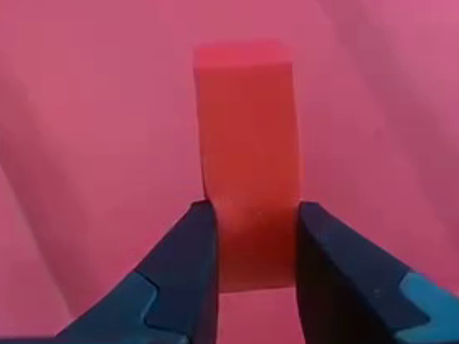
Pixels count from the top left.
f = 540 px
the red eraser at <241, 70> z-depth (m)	0.095
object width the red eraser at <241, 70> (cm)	1.7
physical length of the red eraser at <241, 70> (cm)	4.6
